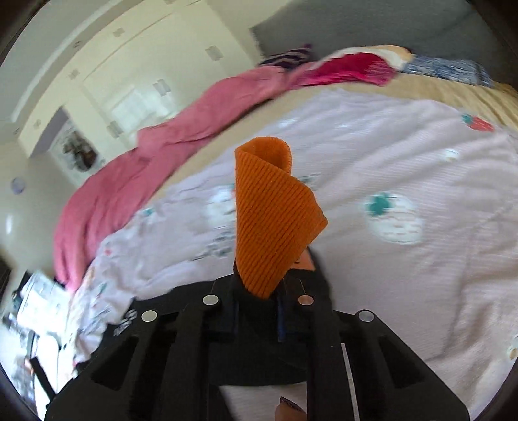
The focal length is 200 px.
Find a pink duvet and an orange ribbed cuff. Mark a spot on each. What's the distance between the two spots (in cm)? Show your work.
Pink duvet: pixel (103, 205), depth ≈ 83.3 cm
Orange ribbed cuff: pixel (279, 214), depth ≈ 8.4 cm
Offset across the image ≈ 84.0 cm
Depth offset = 83.3 − 8.4 = 74.9 cm
Straight-line distance = √(offset across the image² + depth offset²) = √(84.0² + 74.9²) = 112.5 cm
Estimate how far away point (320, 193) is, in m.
0.267
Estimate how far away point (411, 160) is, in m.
0.208
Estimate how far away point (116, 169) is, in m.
0.946
